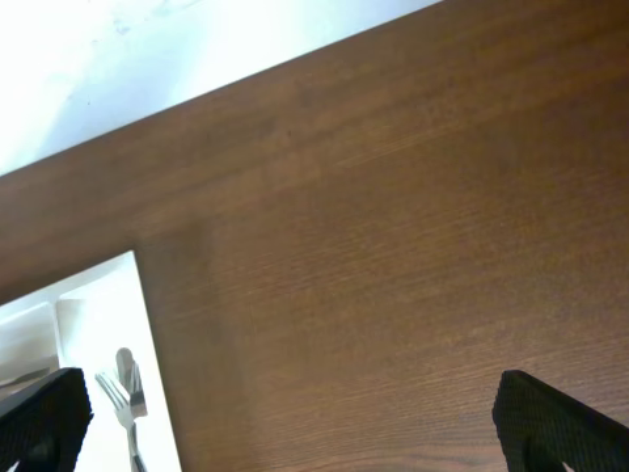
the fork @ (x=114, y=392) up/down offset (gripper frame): 0.236 metres down
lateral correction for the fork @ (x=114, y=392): left
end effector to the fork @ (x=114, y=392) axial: 0.234 metres
